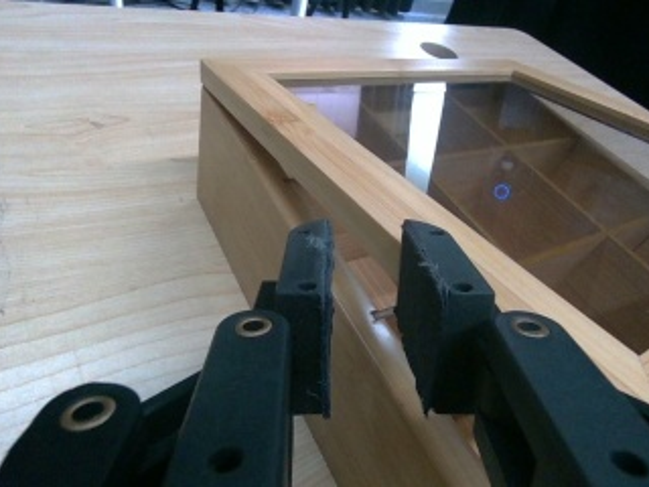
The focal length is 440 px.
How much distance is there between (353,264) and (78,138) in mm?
230

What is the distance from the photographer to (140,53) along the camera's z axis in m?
0.375

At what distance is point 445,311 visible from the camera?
75mm

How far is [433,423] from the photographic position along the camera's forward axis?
100 mm

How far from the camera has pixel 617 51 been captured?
111.2 cm

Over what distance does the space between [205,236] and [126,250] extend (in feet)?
0.136

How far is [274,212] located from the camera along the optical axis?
176mm

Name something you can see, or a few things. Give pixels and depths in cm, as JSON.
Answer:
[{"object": "box wall", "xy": [244, 191], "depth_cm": 20.0}]

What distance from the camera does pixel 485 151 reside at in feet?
0.760

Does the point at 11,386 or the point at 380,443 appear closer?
the point at 380,443

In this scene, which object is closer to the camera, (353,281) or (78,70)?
(353,281)

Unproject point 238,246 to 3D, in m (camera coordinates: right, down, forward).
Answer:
(-0.042, 0.002, 0.218)

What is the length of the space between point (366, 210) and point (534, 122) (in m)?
0.201

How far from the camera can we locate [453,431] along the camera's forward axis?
0.322 ft

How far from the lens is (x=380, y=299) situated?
0.439ft

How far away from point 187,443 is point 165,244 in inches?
7.92

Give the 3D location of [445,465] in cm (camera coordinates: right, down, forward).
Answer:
(2.6, 4.8, 9.5)
